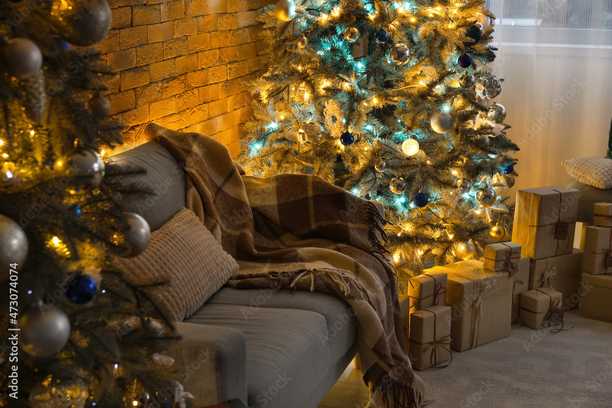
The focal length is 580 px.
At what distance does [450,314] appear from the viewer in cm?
242

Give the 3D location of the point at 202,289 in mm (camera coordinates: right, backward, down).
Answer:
(-328, -1851, 272)

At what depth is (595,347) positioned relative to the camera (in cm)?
252

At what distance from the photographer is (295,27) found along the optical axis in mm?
2836

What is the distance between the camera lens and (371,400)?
2.05 m

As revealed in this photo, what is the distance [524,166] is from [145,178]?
2888 mm

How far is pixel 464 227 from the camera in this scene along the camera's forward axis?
2.92 metres

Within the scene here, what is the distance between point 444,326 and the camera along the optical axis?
7.88 ft

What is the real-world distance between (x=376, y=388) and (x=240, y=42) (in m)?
2.00

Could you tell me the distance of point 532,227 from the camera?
8.86 feet

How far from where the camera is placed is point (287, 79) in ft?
9.43

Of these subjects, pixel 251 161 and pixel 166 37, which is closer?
pixel 166 37

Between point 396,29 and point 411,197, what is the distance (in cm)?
81

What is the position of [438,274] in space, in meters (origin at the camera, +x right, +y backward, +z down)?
(0.55, -2.42, 0.29)

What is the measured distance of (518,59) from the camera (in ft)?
12.7

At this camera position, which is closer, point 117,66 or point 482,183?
point 117,66

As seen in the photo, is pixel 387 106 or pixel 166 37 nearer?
pixel 166 37

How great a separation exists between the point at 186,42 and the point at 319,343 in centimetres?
160

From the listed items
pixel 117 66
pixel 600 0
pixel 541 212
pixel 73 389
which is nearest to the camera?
pixel 73 389

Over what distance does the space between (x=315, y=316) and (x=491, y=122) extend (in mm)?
1803

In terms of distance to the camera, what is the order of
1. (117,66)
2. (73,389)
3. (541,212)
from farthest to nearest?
(541,212)
(117,66)
(73,389)

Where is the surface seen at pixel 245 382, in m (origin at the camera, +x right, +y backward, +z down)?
(-0.14, -1.37, 0.42)

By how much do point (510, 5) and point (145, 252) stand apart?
10.1 feet
